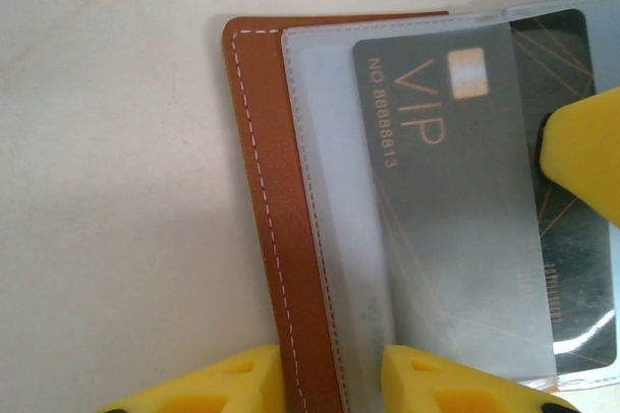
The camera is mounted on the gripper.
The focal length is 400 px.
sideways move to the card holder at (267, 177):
Left: 1.4 cm.
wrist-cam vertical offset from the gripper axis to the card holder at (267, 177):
Up: 4.2 cm.
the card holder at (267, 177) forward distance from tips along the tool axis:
1.3 cm.
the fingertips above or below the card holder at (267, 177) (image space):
Below.
